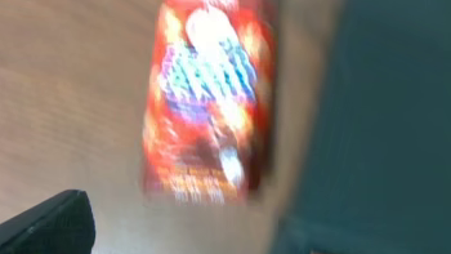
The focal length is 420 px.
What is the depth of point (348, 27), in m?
0.333
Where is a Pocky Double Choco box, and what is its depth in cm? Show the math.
Pixel: (208, 117)
Endpoints: (150, 84), (271, 96)
Size in pixels = sqrt((271 - 150)**2 + (96 - 84)**2) = 122 px
Real size ~ 8.1 cm
Distance from the camera = focal length * real size / size in pixels = 420 * 8.1 / 122 = 27.9 cm
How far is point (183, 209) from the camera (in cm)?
29.1
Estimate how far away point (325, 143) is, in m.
0.309
